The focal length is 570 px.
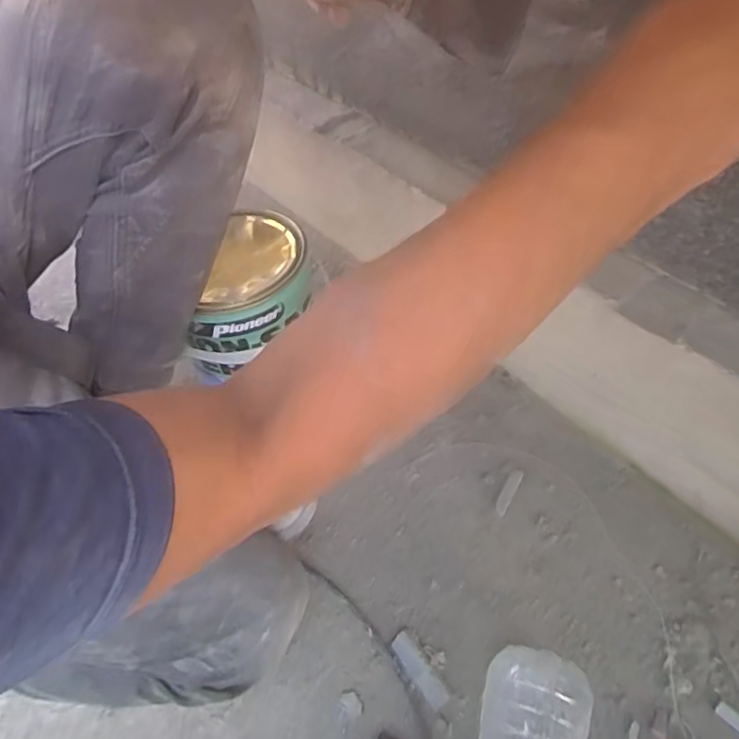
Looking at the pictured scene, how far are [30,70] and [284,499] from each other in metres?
0.317

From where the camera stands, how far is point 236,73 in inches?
14.55

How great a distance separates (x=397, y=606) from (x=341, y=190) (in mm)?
552

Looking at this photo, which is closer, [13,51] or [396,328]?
[396,328]

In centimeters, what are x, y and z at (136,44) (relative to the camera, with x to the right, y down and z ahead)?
(-13.6, -19.0, 33.4)

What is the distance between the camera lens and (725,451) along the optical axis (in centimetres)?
49.2

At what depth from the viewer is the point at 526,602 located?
52.9cm

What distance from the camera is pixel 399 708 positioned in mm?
481

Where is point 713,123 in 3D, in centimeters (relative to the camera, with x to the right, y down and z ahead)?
(12.0, -8.6, 19.9)

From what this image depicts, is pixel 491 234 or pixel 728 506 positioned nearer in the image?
pixel 491 234

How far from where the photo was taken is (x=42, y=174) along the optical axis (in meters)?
0.383

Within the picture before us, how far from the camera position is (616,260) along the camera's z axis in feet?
1.741

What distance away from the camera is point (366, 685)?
19.54 inches

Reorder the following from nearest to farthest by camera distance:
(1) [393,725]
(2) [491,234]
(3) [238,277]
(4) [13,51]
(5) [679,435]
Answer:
(2) [491,234] < (4) [13,51] < (1) [393,725] < (5) [679,435] < (3) [238,277]

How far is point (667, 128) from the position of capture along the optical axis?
196 mm

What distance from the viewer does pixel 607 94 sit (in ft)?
0.647

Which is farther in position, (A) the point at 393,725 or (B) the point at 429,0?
(A) the point at 393,725

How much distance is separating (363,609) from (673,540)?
308 mm

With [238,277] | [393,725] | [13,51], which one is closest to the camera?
[13,51]

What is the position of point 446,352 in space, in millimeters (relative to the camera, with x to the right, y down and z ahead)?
(30, -7, 222)

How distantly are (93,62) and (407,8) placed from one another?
196 millimetres

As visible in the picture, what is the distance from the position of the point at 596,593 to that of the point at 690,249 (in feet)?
1.051
